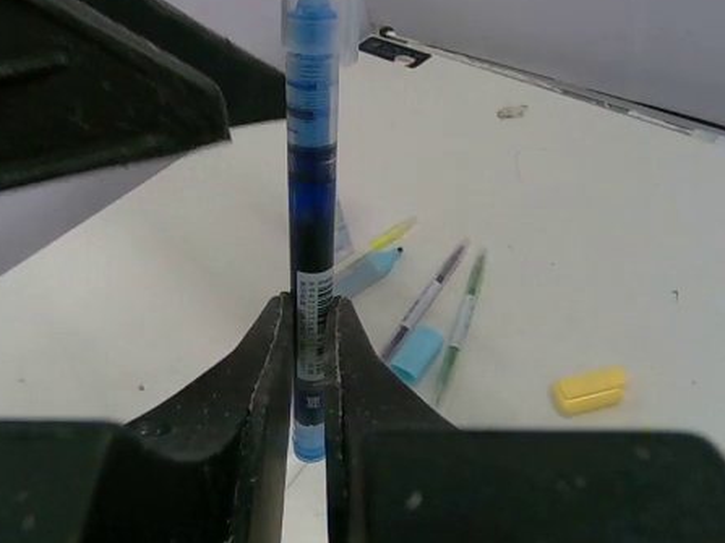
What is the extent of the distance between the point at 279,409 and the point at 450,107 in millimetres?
594

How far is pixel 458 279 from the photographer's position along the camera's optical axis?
1.676ft

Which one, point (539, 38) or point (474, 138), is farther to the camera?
point (539, 38)

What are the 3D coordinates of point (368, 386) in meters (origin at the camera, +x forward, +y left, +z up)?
(0.094, -0.001, -0.017)

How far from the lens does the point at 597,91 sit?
65.6cm

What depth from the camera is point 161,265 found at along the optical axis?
1.960ft

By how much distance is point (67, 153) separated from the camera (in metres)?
0.133

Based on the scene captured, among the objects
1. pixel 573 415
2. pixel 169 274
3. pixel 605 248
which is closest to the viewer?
pixel 573 415

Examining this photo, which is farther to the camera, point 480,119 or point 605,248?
point 480,119

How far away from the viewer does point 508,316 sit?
1.569 feet

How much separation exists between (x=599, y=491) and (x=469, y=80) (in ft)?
2.338

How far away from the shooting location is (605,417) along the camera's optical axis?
0.411m

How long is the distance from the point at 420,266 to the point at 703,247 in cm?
21.4

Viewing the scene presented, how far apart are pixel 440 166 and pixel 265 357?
52.5 cm

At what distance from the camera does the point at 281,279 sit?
55.2 cm

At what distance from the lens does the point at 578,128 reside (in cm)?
60.7

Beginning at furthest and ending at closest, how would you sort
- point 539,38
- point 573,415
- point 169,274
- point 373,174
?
point 539,38
point 373,174
point 169,274
point 573,415

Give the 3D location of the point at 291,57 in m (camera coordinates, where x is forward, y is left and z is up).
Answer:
(0.111, 0.013, 0.038)

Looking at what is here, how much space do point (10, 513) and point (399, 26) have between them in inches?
33.95

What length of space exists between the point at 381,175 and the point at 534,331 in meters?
0.231

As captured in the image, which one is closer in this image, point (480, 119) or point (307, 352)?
point (307, 352)

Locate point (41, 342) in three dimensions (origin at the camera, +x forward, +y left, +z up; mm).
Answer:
(561, 289, -64)

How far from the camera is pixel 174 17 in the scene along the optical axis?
19.7 centimetres
